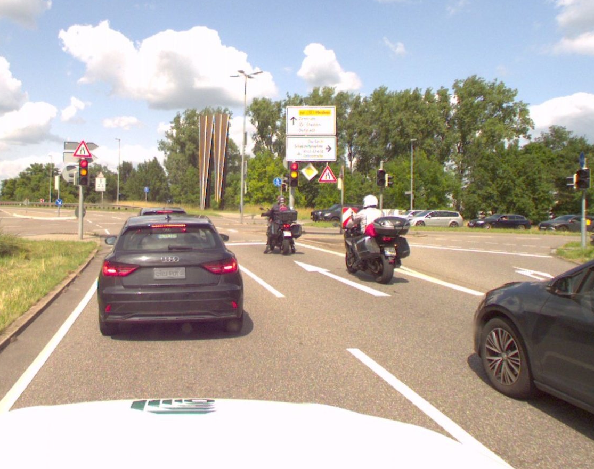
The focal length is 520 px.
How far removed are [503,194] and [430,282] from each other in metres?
83.0

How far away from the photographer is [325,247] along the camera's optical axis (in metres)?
17.9

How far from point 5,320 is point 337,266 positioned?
8.28 m

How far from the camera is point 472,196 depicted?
8741 centimetres

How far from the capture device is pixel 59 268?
10.5 metres

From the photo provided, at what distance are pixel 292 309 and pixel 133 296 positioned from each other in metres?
2.73

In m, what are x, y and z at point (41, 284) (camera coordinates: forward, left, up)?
(8.16, 4.39, -0.87)

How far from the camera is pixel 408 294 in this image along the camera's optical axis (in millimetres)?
9296

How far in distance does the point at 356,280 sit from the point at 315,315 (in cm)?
344

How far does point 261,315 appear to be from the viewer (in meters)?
7.14

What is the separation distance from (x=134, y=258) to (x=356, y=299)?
13.5 feet

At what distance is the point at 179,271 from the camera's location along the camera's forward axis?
583cm

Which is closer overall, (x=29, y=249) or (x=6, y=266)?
(x=6, y=266)

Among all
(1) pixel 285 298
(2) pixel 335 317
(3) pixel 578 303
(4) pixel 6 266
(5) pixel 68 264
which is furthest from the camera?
(5) pixel 68 264

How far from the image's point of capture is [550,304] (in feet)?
14.0

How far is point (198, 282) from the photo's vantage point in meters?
5.73

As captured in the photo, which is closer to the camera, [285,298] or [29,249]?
[285,298]

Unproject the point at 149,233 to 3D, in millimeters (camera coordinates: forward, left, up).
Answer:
(6420, 1919, -3)

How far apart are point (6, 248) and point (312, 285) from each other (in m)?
7.85

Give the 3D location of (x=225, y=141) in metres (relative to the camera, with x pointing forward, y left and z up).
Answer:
(62.94, 9.18, 11.35)

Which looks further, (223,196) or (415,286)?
(223,196)

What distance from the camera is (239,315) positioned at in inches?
234

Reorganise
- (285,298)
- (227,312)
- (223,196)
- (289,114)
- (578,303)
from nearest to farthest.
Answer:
1. (578,303)
2. (227,312)
3. (285,298)
4. (289,114)
5. (223,196)
